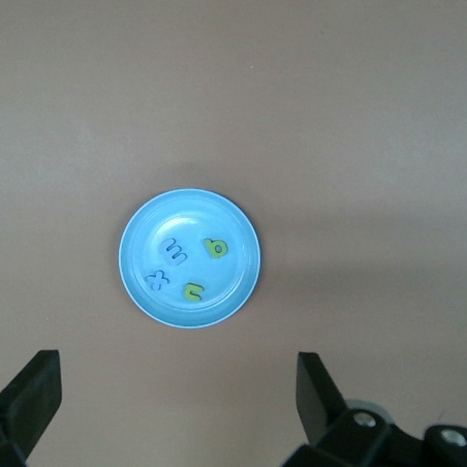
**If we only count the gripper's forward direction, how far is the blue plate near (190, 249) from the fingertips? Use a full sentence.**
The forward distance from the fingertips along the tool axis to the blue plate near (190, 249) is 421 millimeters.

